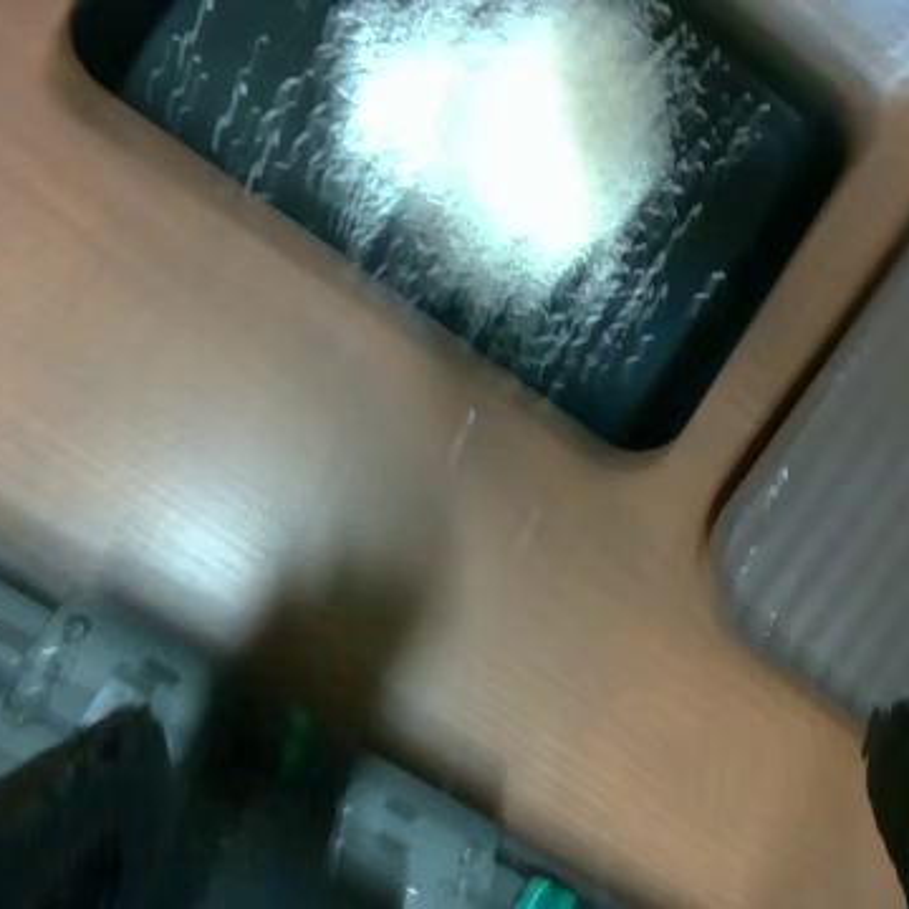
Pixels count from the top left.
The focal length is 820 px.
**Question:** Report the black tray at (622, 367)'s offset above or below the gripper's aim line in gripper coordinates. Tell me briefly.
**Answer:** Move 0.052 m down.

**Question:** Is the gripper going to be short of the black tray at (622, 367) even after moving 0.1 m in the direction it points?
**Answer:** Yes

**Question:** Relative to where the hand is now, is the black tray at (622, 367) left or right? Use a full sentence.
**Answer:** Horizontally, the black tray at (622, 367) is offset from the gripper to the right.

